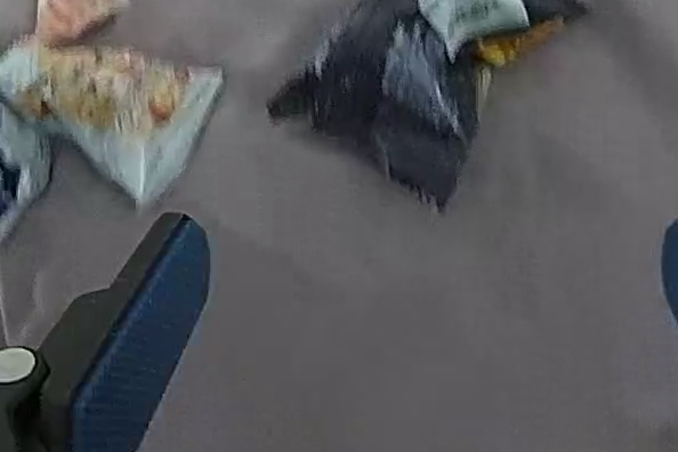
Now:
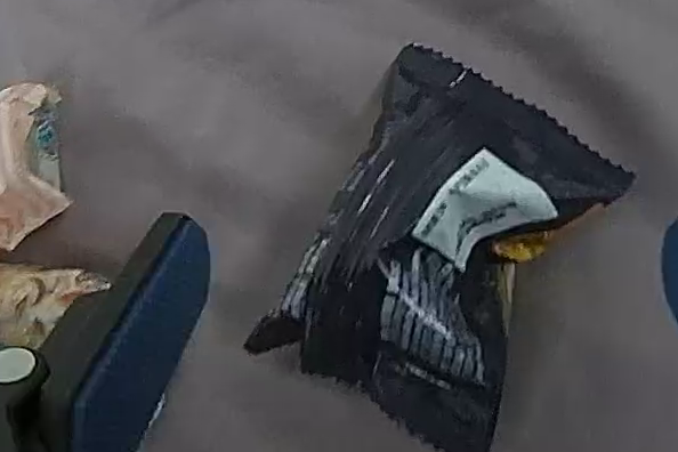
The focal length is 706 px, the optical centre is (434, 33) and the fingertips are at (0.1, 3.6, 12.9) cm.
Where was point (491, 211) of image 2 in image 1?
[478, 7]
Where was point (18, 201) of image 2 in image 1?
out of view
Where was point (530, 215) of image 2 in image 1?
[508, 19]
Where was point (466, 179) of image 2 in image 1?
out of view
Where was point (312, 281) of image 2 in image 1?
[331, 54]
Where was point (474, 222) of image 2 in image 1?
[463, 13]
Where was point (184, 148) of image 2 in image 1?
out of view
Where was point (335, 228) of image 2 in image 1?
[352, 22]
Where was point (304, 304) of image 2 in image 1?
[323, 69]
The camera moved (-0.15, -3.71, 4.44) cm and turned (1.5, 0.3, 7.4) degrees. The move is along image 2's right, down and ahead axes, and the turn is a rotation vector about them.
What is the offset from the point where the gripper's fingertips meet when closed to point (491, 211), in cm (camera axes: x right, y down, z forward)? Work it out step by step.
Match in image 1: (478, 7)
Lens distortion: small
With the camera's turn undone = (478, 7) rotated by (-1.5, -0.3, -7.4) degrees = (472, 20)
Disparity in y = 20 - 211 = -191 px
Pixels from centre = 20 - 33 = -13 px
Depth = (focal length * move down - pixels from centre * move ahead) / disparity = (706 * (-3.71) - (-13) * 4.44) / (-191) = (-2619.26 - (-57.72)) / (-191) = -2561.54 / (-191) = 13.4 cm
Right of the camera = (x - centre x) * depth / focal length = (491 - 434) * 13.4 / 706 = 1.1 cm
Down from the camera = (y - centre y) * depth / focal length = (211 - 33) * 13.4 / 706 = 3.4 cm
Offset = (right, down, depth) - fingertips = (1.1, 3.4, 13.4) - (0.1, 3.6, 12.9) = (1.0, -0.2, 0.5) cm
Between the fingers? maybe
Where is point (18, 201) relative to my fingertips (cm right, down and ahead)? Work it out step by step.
Match in image 1: out of view, so can't triangulate
Estimated depth: about 16.3 cm
Right of the camera: about -11.2 cm
Down from the camera: about 4.5 cm
Offset = (right, down, depth) - fingertips = (-11.2, 4.5, 16.3) - (0.1, 3.6, 12.9) = (-11.3, 0.9, 3.4) cm
Between the fingers? no
